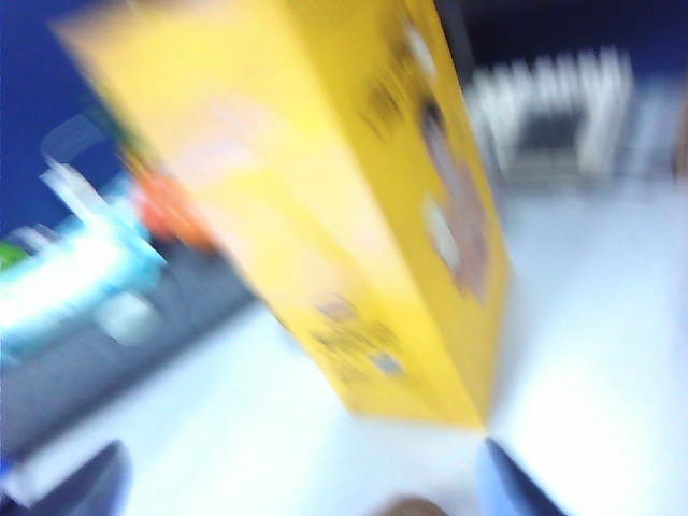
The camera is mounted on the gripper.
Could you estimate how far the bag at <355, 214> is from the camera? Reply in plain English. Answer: The bag at <355, 214> sits about 204 mm away.
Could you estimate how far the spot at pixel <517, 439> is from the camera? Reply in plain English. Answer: The spot at pixel <517, 439> sits about 285 mm away.
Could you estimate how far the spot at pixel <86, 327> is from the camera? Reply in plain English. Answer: The spot at pixel <86, 327> sits about 515 mm away.
